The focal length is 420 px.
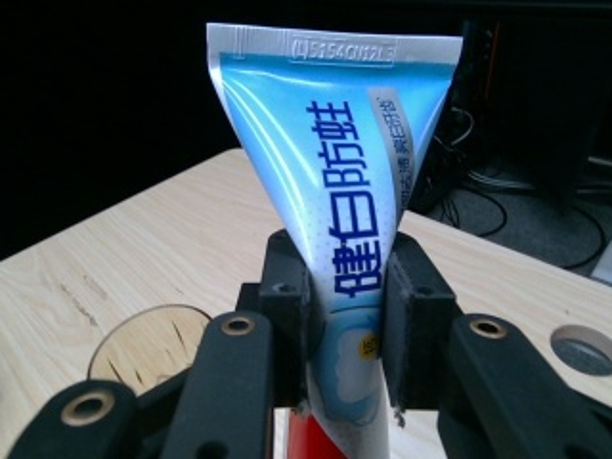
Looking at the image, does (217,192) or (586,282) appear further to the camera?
(217,192)

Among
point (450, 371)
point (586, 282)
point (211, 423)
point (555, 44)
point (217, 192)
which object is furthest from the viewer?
point (555, 44)

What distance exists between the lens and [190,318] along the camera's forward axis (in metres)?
0.267

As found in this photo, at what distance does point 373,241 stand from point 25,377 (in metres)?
0.395

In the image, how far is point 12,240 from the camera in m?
0.707

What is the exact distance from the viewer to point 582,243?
1.389 metres

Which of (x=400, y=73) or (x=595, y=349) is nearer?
(x=400, y=73)

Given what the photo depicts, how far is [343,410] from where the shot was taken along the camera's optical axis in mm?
87

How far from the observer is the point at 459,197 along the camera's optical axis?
166.5 cm

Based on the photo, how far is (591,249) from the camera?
1363mm

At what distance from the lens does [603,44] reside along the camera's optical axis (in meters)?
1.082

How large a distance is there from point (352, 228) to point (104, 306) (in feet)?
1.315

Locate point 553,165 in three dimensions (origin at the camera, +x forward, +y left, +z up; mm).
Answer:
(1373, -811, 210)

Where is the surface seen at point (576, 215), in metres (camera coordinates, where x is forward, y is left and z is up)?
(1.511, -0.976, 0.052)

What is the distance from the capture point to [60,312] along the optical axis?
0.414m

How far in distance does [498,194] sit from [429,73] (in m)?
1.734

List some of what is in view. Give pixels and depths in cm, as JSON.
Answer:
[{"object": "glossy toothpaste tube", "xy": [343, 182], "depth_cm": 8.5}]

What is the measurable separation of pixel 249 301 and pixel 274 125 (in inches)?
1.46
